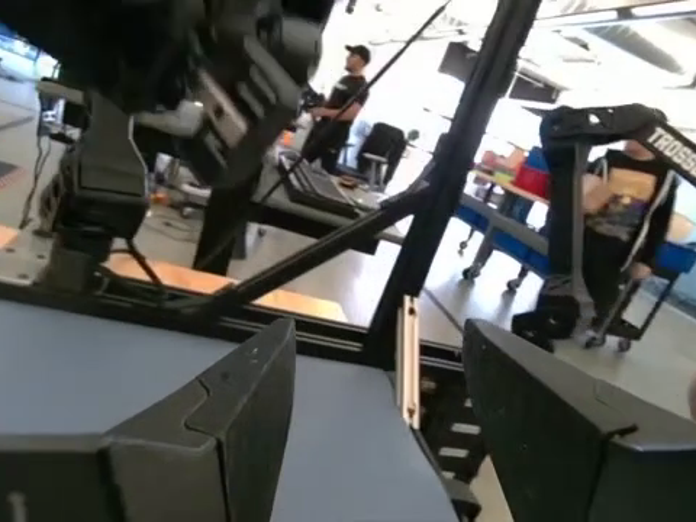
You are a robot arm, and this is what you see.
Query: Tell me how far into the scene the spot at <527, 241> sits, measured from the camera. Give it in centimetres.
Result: 369.4 centimetres
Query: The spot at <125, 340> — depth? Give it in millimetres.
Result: 455 millimetres
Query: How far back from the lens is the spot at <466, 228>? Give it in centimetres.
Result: 454.4 centimetres
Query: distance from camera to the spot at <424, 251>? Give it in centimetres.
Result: 54.5 centimetres
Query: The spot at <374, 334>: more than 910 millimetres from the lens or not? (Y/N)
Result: N
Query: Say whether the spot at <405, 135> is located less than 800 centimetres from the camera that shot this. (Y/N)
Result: Y
